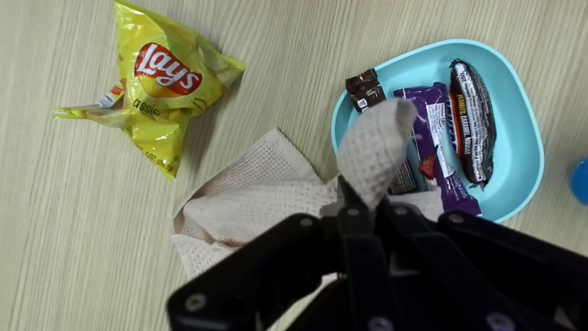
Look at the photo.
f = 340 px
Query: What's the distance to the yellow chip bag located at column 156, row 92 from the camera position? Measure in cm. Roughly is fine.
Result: Around 30 cm.
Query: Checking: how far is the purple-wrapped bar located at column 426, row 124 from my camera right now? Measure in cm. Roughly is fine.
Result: Around 33 cm.
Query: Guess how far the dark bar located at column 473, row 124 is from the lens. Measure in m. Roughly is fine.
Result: Around 0.33 m.
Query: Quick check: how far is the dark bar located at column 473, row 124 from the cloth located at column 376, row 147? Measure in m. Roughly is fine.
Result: Around 0.23 m.
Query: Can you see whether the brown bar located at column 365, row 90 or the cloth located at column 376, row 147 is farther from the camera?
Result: The brown bar.
